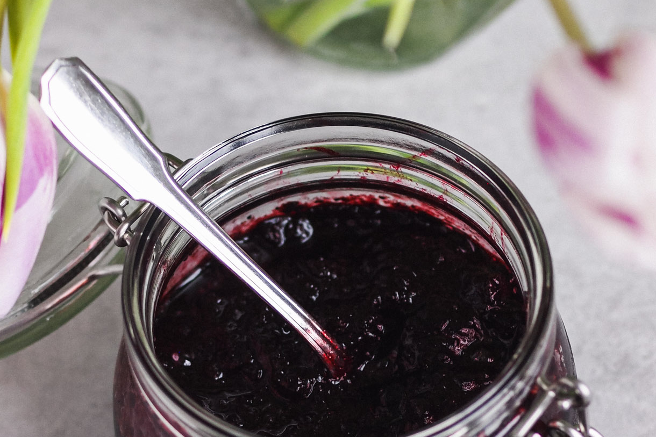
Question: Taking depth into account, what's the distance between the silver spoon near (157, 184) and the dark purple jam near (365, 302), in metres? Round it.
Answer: 0.06 m

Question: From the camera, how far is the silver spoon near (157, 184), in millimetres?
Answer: 380 mm

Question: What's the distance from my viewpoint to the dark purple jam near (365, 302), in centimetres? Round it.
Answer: 41 cm

